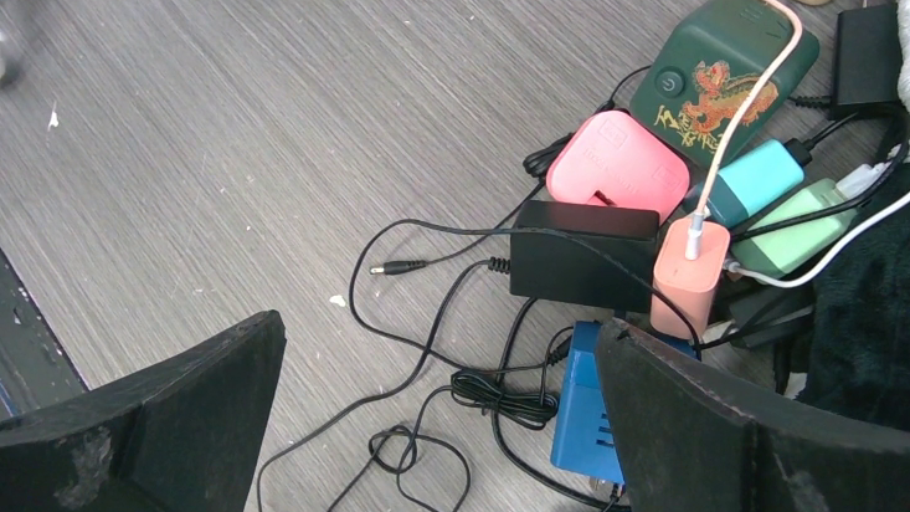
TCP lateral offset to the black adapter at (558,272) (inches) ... right by 2.3
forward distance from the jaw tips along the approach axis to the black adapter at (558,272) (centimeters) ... 9.0
